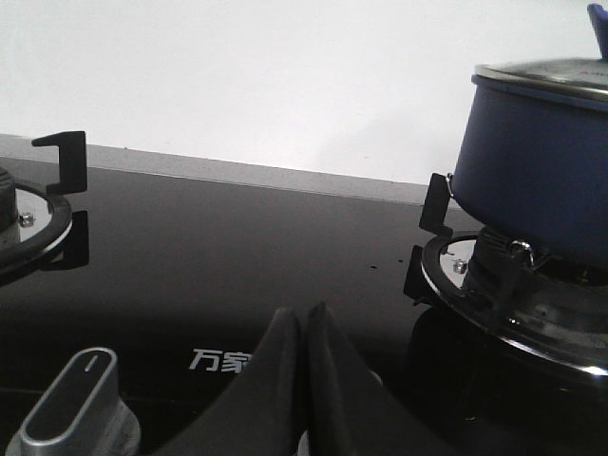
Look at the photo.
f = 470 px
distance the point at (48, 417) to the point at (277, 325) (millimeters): 95
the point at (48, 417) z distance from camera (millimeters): 147
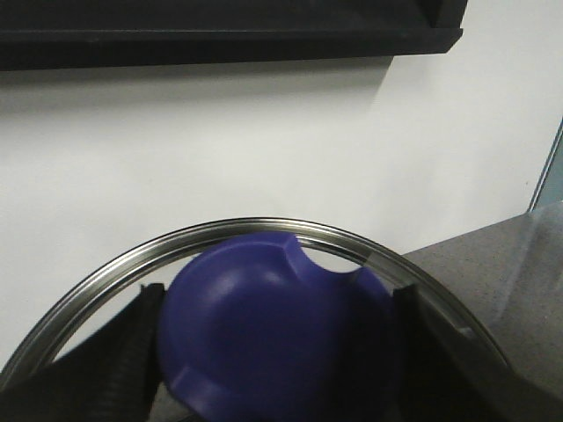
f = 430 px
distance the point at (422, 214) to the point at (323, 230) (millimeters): 447
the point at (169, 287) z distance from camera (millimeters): 115
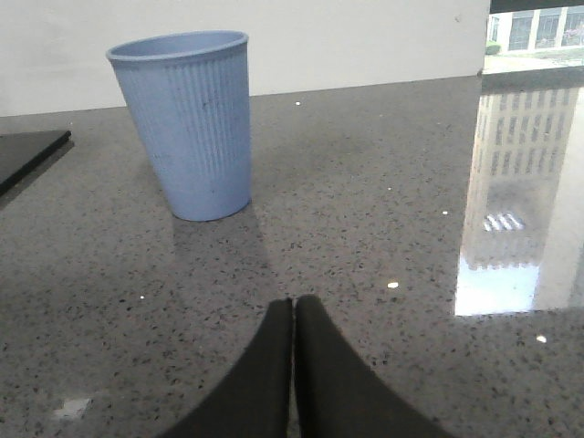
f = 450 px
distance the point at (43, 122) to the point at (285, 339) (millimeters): 546
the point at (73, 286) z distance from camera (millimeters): 245
